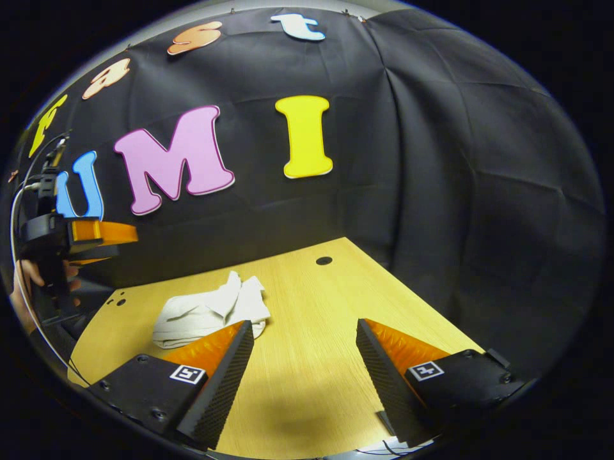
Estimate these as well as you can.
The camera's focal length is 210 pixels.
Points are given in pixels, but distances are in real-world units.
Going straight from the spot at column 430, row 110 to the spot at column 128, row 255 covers 1249 mm.
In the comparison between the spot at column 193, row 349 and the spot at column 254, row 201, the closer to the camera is the spot at column 193, row 349.
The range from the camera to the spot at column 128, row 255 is 561 mm.
